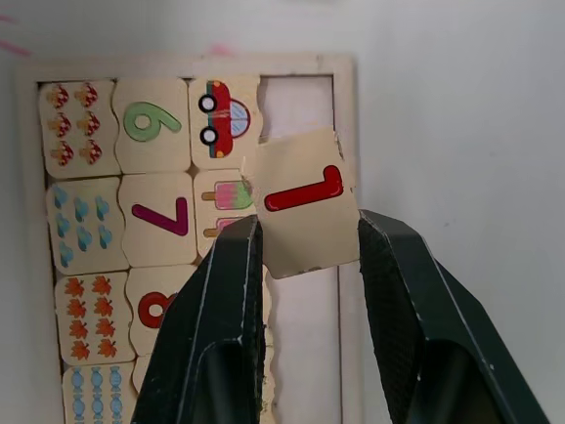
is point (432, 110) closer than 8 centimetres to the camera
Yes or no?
no

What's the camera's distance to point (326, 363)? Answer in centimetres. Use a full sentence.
Seen from the camera, point (326, 363) lies at a depth of 16.5 centimetres.

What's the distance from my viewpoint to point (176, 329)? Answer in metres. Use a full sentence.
From the viewpoint of this photo, point (176, 329) is 0.064 metres away.

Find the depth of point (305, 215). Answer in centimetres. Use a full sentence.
Point (305, 215) is at a depth of 9.7 centimetres.

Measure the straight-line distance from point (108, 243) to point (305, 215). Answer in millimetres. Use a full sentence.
The distance from point (108, 243) to point (305, 215) is 88 millimetres.

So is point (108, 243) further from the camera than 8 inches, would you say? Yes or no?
no

